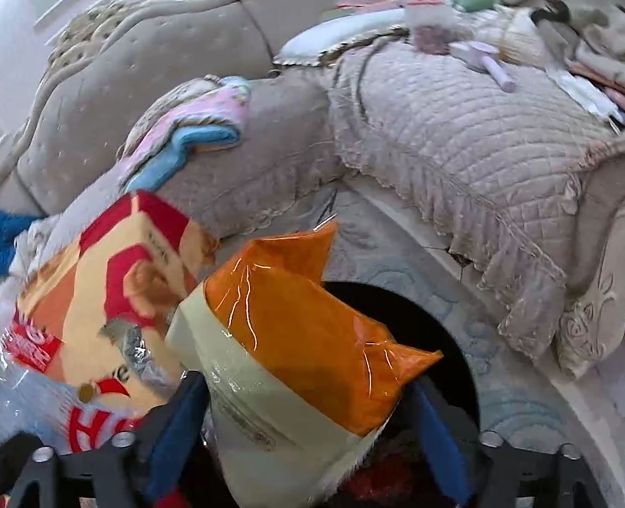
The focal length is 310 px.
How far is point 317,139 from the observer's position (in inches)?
39.88

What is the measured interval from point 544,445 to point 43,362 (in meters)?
0.844

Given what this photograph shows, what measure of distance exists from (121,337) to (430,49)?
1035mm

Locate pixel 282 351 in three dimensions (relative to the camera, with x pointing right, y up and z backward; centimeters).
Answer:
(-1.0, -3.2, -9.8)

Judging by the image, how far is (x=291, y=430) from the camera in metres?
0.092

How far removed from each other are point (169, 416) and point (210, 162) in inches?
37.77

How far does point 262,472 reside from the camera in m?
0.094

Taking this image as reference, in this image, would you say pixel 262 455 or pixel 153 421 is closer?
pixel 153 421

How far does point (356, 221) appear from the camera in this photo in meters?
0.973

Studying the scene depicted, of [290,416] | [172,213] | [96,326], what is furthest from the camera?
[172,213]

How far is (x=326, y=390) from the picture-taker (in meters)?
0.094

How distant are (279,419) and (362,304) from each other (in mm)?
130

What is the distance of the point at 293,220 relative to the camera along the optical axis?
1077mm

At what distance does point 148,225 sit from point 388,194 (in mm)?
759

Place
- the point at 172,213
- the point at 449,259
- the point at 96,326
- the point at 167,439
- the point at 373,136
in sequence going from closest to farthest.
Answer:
1. the point at 167,439
2. the point at 96,326
3. the point at 172,213
4. the point at 449,259
5. the point at 373,136

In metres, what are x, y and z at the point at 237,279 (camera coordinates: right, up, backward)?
(-0.026, -0.009, -0.106)

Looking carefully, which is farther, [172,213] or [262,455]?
[172,213]

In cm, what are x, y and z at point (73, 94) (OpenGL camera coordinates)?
(-112.3, 83.2, -100.4)

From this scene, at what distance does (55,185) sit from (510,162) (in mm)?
1862

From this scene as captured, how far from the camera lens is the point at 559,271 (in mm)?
379

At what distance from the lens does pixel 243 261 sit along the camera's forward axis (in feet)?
0.357

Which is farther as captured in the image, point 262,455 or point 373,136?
point 373,136

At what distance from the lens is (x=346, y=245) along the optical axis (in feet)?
3.018
